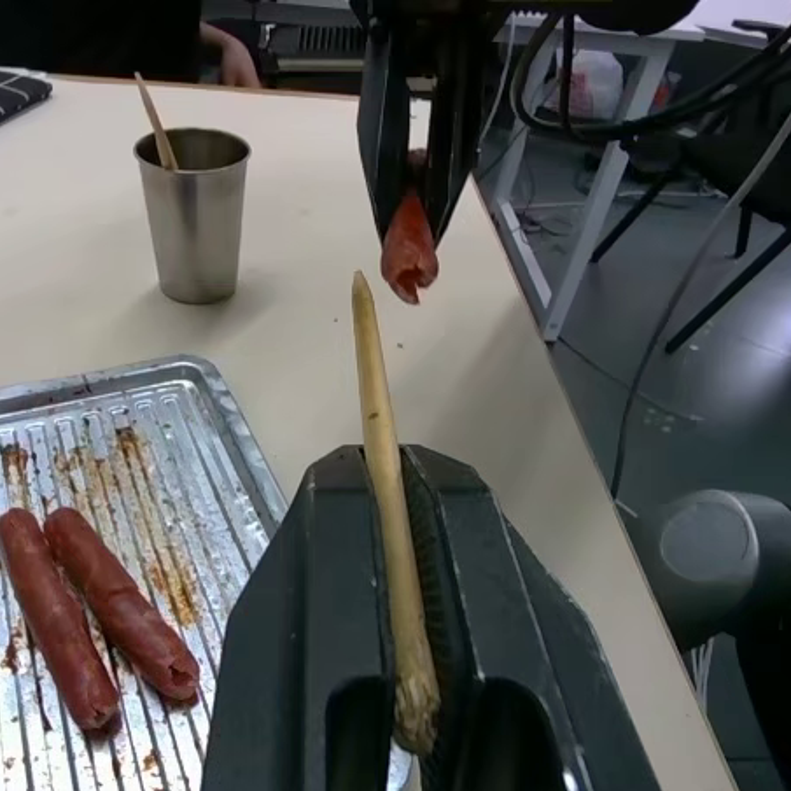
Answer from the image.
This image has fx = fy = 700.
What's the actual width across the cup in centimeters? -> 5.0 centimetres
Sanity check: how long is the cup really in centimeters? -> 9.8 centimetres
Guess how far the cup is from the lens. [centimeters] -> 37.4 centimetres
